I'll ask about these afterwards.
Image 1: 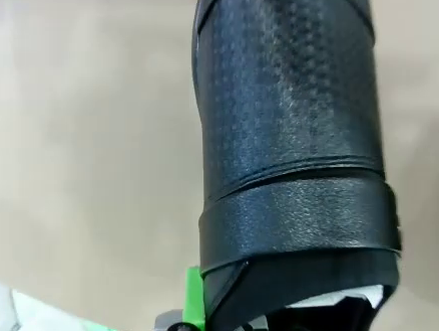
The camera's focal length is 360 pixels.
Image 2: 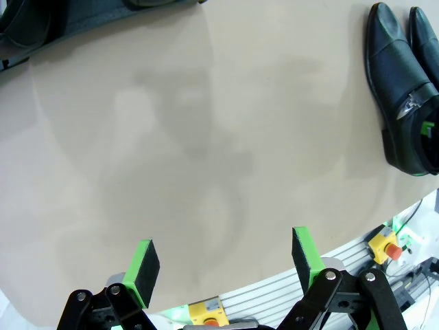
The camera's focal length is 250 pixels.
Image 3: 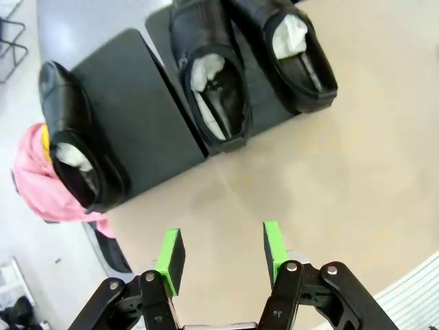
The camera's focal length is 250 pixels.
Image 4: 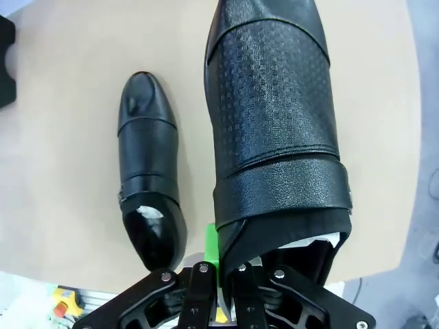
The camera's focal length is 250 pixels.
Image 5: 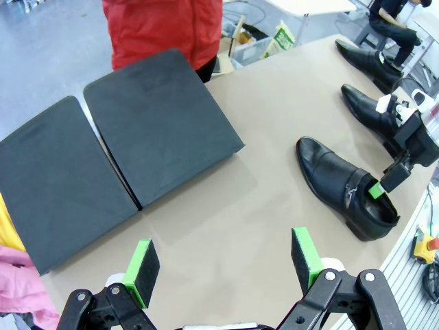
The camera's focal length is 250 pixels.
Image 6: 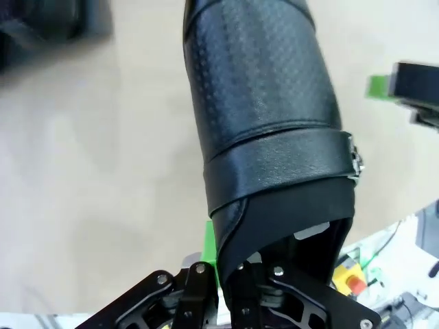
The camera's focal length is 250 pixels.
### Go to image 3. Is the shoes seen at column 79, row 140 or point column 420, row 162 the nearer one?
The shoes seen at column 79, row 140.

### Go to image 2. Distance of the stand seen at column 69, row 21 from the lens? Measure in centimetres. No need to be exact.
~17 centimetres.

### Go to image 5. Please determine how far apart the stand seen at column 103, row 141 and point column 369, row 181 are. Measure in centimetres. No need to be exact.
~49 centimetres.

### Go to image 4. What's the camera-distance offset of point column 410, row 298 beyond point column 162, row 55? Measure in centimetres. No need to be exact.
~111 centimetres.

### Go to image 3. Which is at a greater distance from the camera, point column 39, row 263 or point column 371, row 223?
Point column 39, row 263.

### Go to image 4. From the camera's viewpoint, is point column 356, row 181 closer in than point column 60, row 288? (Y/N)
Y.

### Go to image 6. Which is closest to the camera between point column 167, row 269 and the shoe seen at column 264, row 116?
The shoe seen at column 264, row 116.

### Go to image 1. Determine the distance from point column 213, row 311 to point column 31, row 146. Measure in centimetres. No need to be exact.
~30 centimetres.

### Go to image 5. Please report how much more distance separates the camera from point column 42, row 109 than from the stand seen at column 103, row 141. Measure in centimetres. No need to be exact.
~119 centimetres.

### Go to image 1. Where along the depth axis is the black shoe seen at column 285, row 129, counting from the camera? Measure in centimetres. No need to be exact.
~11 centimetres.

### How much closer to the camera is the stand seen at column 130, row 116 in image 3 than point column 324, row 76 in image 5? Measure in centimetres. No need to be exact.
30 centimetres.

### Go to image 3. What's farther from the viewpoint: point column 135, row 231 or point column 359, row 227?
Point column 135, row 231.

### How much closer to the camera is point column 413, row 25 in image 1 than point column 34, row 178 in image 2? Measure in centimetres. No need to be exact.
4 centimetres.

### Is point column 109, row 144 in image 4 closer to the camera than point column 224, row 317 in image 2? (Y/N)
Y.

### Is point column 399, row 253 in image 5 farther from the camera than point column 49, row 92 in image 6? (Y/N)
Y.

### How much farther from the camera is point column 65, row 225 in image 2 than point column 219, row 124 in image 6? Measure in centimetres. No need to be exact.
18 centimetres.

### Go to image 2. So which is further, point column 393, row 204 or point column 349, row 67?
Point column 393, row 204.

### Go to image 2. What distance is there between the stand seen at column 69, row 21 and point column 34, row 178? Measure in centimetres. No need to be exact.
~20 centimetres.

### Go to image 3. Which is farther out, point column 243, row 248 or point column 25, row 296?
Point column 25, row 296.

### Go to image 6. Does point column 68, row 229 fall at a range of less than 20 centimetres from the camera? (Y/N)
N.

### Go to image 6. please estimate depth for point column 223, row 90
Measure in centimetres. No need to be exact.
~10 centimetres.

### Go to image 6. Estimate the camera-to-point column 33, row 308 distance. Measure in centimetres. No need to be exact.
~32 centimetres.

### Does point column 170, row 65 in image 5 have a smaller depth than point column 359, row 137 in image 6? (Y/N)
N.

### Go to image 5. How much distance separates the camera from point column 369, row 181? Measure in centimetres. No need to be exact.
~42 centimetres.

